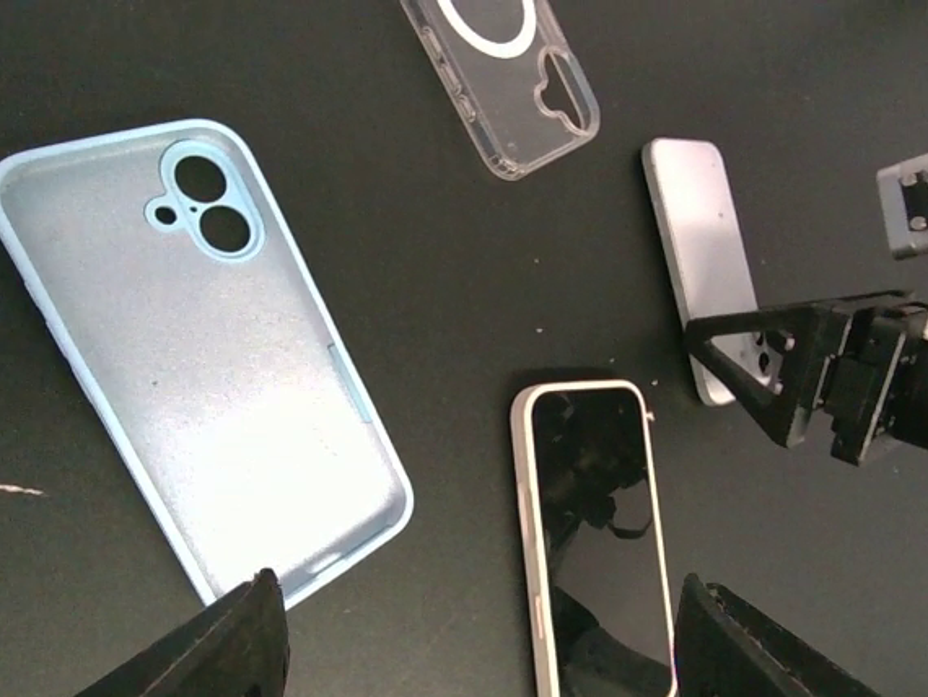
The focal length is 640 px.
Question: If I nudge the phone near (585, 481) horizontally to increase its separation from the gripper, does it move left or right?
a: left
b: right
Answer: b

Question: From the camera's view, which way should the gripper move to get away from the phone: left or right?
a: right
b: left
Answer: b

